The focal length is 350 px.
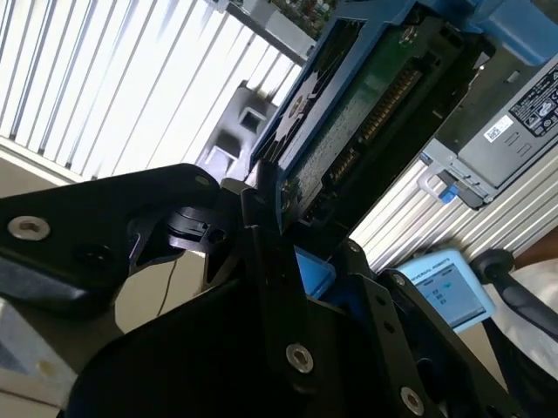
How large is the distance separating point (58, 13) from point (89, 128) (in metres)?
0.150

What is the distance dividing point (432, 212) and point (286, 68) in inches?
13.06

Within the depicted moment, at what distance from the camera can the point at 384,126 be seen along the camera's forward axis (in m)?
0.110

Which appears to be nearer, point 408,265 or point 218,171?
point 218,171

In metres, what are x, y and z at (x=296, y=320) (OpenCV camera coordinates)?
(0.004, 0.025, 0.076)

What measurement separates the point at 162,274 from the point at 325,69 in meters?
0.544

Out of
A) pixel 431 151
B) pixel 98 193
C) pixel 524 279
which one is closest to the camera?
pixel 98 193

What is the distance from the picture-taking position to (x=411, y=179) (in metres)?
0.539

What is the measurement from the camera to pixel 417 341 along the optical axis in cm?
10.4

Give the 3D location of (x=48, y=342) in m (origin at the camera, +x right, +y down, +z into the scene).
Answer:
(-0.040, 0.024, 0.060)

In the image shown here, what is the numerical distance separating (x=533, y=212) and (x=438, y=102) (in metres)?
0.612

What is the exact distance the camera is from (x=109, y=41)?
0.447 meters

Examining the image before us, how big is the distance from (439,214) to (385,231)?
0.092 meters

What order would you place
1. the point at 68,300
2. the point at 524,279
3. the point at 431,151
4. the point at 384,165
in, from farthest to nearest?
1. the point at 524,279
2. the point at 431,151
3. the point at 384,165
4. the point at 68,300

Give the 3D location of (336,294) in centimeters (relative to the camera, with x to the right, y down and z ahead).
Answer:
(1.9, 2.9, 11.3)

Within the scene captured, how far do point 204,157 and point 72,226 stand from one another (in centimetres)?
45.8

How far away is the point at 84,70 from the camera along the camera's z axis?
466mm

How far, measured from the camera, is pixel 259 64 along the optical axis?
461 mm

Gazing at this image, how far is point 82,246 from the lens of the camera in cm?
7.0

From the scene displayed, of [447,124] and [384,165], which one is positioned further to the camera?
[447,124]

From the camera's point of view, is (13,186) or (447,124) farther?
(13,186)

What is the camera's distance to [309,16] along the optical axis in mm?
412

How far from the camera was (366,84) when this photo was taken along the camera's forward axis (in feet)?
0.395
